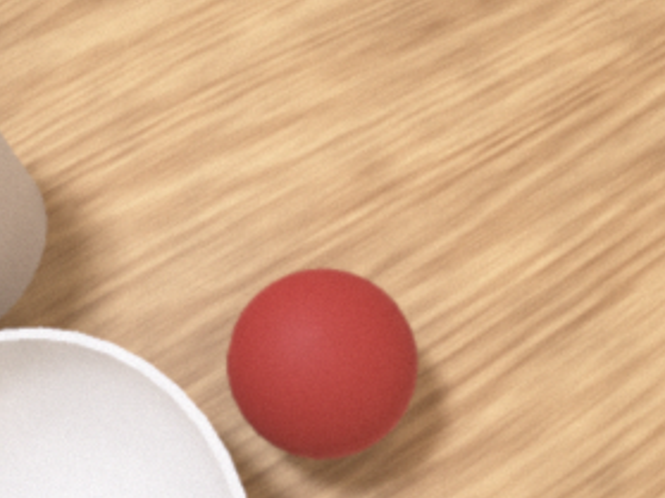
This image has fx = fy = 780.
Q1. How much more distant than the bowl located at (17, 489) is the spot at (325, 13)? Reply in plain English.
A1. By about 88 mm.

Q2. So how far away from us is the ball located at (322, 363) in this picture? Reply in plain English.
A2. Estimated at 201 mm.

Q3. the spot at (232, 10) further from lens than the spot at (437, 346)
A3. Yes

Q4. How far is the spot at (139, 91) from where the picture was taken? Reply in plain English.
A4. I'd say 311 mm.

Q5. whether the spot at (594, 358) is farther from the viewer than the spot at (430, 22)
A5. No

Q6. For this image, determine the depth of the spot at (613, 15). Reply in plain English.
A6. Its depth is about 323 mm.

